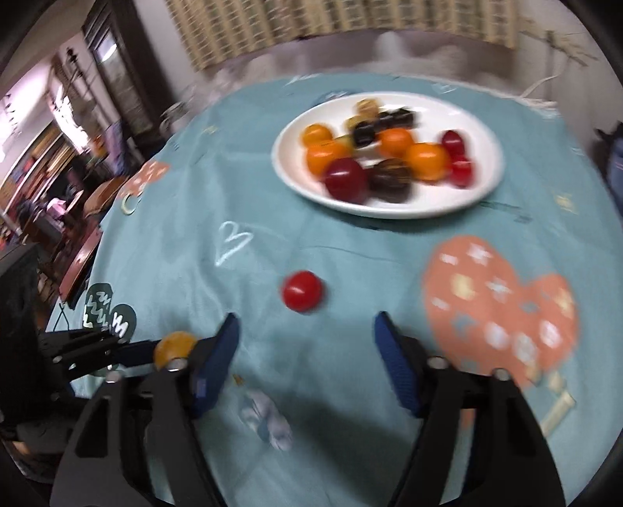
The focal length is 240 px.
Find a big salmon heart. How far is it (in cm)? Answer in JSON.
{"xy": [501, 305], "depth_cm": 12.9}
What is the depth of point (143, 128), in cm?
121.8
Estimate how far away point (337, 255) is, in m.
0.193
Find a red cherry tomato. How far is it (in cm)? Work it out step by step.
Pixel: (302, 290)
Opposite edges: (287, 276), (318, 307)
Apparent size = √((318 - 287)² + (307 - 276)²) = 44 px
True size ≈ 3.1 cm
Distance = focal length · true size / apparent size = 240 · 3.1 / 44 = 16.9 cm
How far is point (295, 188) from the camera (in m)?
0.204
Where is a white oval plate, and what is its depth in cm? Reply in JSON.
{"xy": [481, 161], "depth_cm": 18.4}
